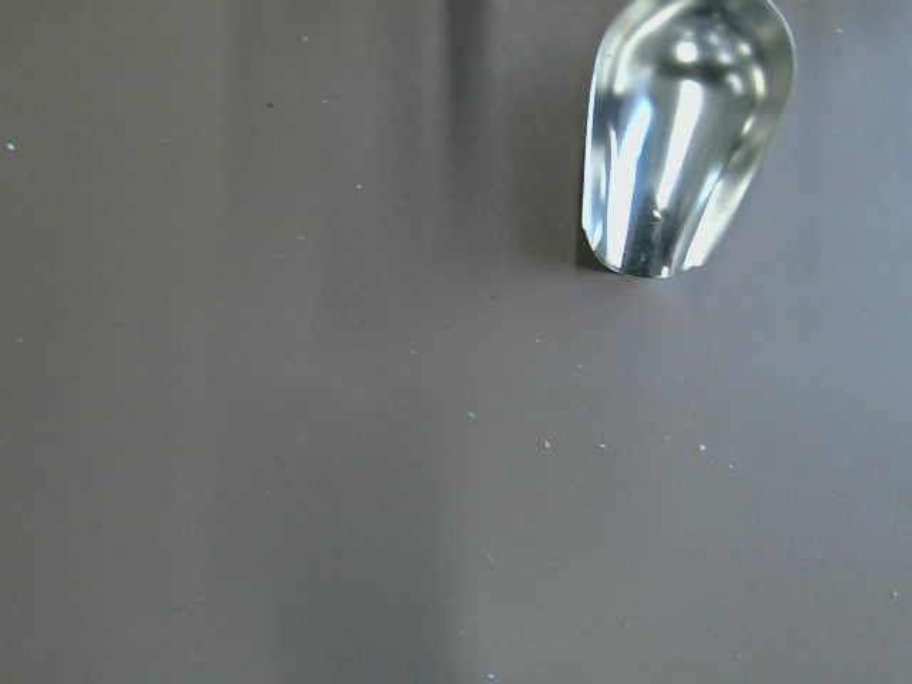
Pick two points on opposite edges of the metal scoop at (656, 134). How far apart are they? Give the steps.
Physical span ≈ 9.1 cm
Endpoints: (589, 130), (768, 143)
Apparent span = sqrt((768 - 589)^2 + (143 - 130)^2) = 179 px
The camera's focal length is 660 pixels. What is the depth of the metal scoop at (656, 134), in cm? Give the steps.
Depth = focal length * physical span / apparent span = 660 * 9.1 / 179 = 33.6 cm
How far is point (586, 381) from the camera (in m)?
0.35
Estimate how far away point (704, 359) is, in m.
0.35
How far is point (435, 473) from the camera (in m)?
0.35
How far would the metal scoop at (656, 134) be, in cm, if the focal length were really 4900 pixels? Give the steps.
Depth = focal length * physical span / apparent span = 4900 * 9.1 / 179 = 249.1 cm
